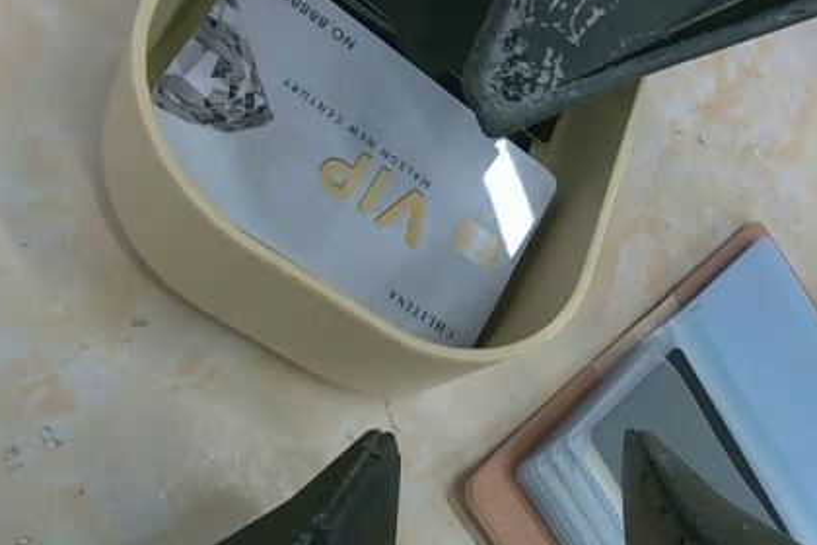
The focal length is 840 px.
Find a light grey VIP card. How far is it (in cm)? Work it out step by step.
Pixel: (337, 156)
Edges: (192, 40), (503, 286)
Span in pixels = √((503 − 192)² + (286 − 40)²) = 397 px
Actual span ≈ 8.7 cm
Depth = focal length × actual span / span in pixels = 840 × 8.7 / 397 = 18.4 cm
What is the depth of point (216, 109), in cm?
17.4
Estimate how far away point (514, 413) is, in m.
0.22
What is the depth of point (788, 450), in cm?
25.7
